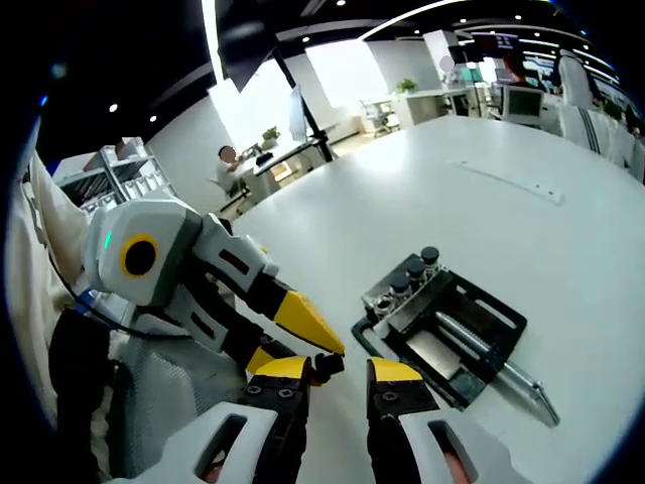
What's the distance to the vise seen at 455,327 from the camera position? Reply in plain English. 157 millimeters from the camera.
What's the distance to the spot at 231,197 from the camera position? Reply in plain English. 3390 millimeters from the camera.
What's the distance to the spot at 200,193 from the camera position? Reply in plain English. 3339 millimeters from the camera.
What's the distance to the spot at 445,220 from the camera position? Reply in plain English. 307 millimeters from the camera.
What's the distance to the spot at 321,136 from the camera position? Reply in plain English. 852 millimeters from the camera.
What's the distance to the spot at 220,262 from the camera position? Reply in plain English. 131 millimeters from the camera.
In terms of distance to the camera, which is greater: the spot at 381,112 or the spot at 398,353? Reply in plain English. the spot at 381,112
